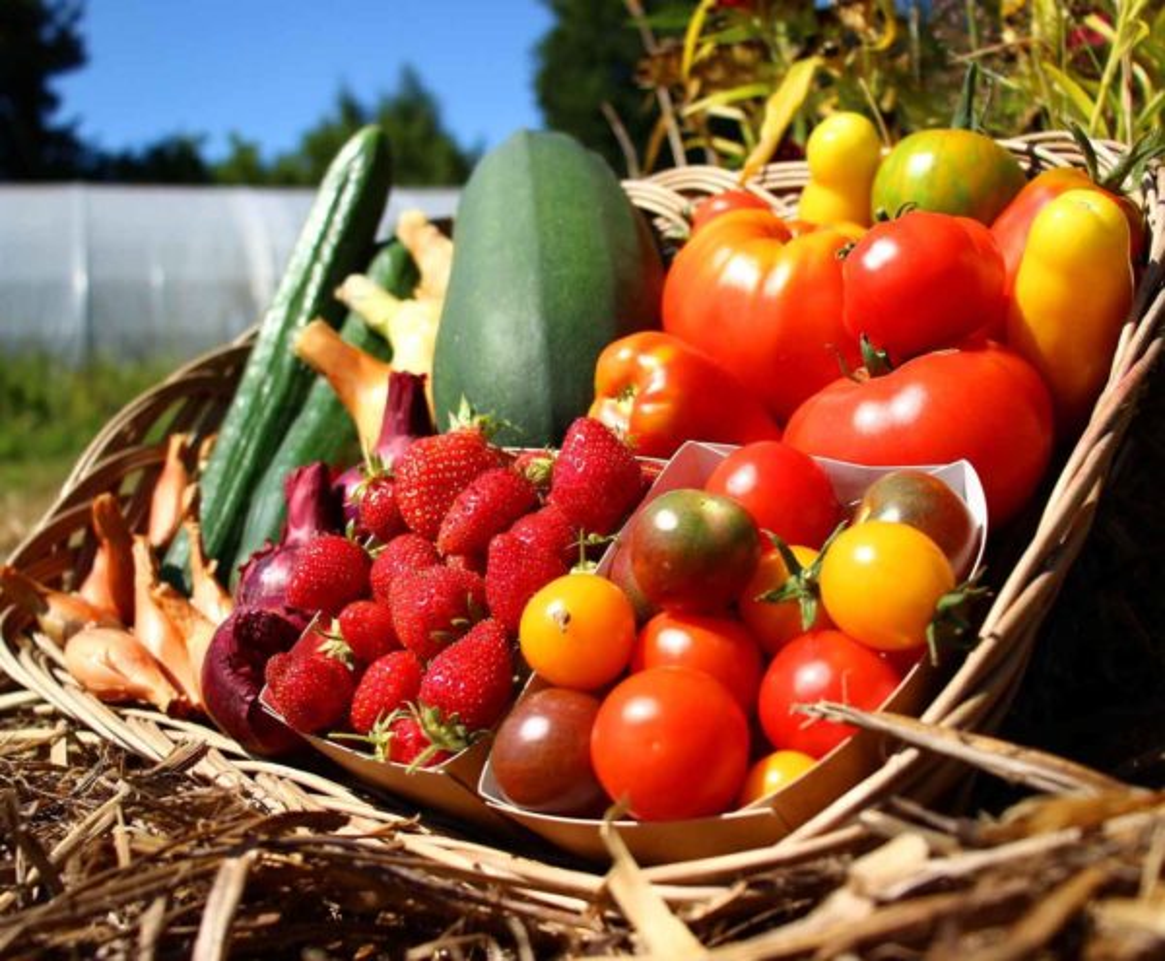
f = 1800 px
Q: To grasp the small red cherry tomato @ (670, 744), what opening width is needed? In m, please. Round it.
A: 0.04
